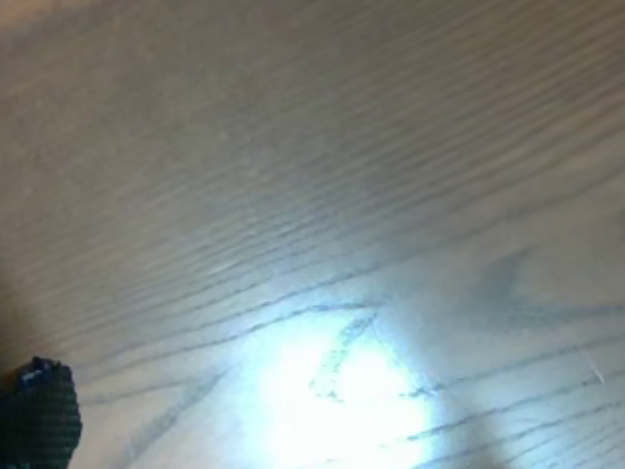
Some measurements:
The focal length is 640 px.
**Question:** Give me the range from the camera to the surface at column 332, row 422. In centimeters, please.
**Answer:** Approx. 32.9 cm.

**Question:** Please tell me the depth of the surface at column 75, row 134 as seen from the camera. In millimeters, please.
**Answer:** Approx. 305 mm.

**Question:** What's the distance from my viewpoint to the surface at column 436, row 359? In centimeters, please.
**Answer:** Approx. 31.5 cm.

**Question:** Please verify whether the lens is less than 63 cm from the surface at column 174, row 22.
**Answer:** Yes.

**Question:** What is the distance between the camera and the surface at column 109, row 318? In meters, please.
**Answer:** Approx. 0.326 m.

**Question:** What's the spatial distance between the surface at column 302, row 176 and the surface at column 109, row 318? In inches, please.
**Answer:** Approx. 4.7 in.

